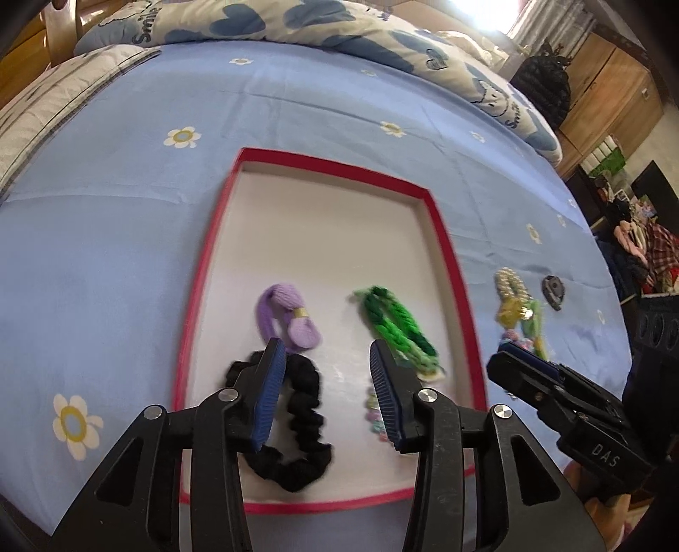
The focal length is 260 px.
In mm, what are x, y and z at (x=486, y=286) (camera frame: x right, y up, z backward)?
(186, -8, -266)

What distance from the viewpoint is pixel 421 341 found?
19.1 centimetres

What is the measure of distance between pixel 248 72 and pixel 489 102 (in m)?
0.800

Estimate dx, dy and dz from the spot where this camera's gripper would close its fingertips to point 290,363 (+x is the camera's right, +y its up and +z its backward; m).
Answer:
(-0.022, -0.016, -0.021)

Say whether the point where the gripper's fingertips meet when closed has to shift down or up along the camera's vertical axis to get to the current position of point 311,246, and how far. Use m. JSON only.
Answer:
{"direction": "up", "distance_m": 0.063}

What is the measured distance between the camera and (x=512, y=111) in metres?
0.648

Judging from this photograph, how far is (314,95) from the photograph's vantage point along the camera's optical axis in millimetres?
362

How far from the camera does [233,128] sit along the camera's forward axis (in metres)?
0.269

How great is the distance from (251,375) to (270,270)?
0.385 feet

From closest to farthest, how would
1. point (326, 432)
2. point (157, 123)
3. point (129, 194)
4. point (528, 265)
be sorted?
point (326, 432) < point (129, 194) < point (157, 123) < point (528, 265)

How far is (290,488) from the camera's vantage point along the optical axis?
112 mm

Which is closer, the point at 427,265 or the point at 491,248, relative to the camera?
the point at 427,265

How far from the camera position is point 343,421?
155mm

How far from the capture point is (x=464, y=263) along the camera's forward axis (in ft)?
0.891

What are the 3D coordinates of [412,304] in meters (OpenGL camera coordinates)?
(0.074, -0.021, -0.220)

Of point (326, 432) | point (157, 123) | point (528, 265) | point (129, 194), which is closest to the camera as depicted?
point (326, 432)

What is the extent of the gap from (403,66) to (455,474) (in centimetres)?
87.0

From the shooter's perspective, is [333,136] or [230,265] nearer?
[230,265]

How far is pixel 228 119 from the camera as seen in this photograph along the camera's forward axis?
0.903 feet

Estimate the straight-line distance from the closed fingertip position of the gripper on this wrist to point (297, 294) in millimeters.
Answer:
59

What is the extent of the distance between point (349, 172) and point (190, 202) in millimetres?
161

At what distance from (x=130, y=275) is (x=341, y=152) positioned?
0.268 metres

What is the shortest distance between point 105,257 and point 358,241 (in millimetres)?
224

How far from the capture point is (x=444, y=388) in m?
0.186

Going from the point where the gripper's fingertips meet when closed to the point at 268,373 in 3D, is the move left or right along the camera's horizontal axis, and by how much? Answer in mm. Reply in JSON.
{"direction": "left", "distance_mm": 21}

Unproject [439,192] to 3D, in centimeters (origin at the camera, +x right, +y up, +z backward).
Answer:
(15.3, 11.8, -32.1)

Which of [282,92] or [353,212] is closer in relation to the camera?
[353,212]
